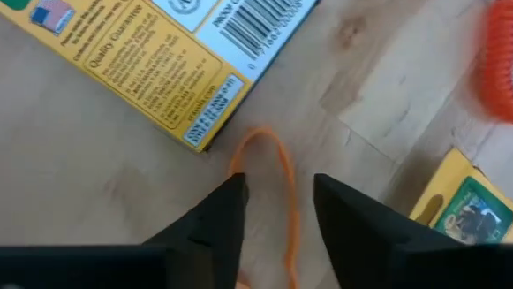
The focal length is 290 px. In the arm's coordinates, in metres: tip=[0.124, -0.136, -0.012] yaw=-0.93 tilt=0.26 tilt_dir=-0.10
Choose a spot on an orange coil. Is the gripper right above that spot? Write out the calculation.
Orange coil: at (510, 13)
Where the gripper would land: (278, 181)
Error right in the image ≈ 0.094 m
Error up in the image ≈ 0.064 m
Image right, in the arm's axes = (cos(yaw), sin(yaw)) = (cos(-0.93), sin(-0.93)) = (0.598, -0.802)
Image up, in the arm's axes = (-sin(yaw), cos(yaw)) = (0.802, 0.598)
Move = error right × image right + error up × image up = 0.094 × (0.598, -0.802) + 0.064 × (0.802, 0.598) = (0.108, -0.037) m
Goal = tip + move = (0.124, -0.136) + (0.108, -0.037) = (0.232, -0.173) m
Length of the move = √(0.108² + (-0.037)²) = 0.114 m
Lined up (within 0.02 m)? 0.114 ≥ 0.02, so no
